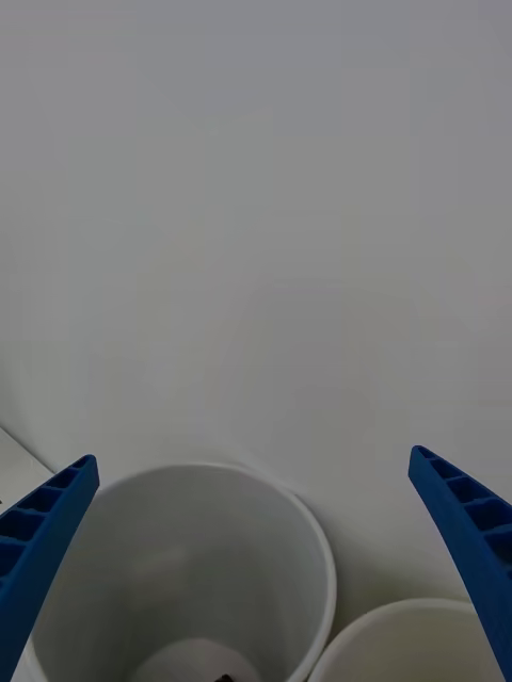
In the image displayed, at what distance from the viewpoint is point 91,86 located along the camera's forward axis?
363mm

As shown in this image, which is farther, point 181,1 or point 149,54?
point 149,54

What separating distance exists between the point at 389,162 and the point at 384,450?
187 millimetres

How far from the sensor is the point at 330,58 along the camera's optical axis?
239mm

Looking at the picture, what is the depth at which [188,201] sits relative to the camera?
336 millimetres

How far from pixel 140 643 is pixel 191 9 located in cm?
52.1

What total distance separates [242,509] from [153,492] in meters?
0.081

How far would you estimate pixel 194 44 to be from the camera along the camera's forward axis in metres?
0.289

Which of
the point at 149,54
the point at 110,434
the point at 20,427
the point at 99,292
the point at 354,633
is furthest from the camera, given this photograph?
the point at 20,427

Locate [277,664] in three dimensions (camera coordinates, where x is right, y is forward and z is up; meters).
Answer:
(0.023, 0.360, -0.279)

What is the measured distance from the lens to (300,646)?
32.3 centimetres

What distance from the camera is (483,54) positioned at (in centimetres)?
19.8

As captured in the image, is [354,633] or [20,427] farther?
[20,427]

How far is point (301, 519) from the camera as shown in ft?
1.087

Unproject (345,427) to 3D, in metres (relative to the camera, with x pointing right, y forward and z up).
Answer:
(0.069, 0.308, -0.061)

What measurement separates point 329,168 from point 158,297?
0.202 meters

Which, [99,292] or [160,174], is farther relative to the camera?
[99,292]

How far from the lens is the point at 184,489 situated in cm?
37.9

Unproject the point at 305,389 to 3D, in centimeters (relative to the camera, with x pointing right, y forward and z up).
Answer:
(4.1, 32.0, -3.4)

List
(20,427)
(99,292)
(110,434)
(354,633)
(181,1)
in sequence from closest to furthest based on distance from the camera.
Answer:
(354,633) → (181,1) → (99,292) → (110,434) → (20,427)

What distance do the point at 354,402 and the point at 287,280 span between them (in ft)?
0.324

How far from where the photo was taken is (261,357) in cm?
33.7

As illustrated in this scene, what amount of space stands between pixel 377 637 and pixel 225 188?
1.043 ft
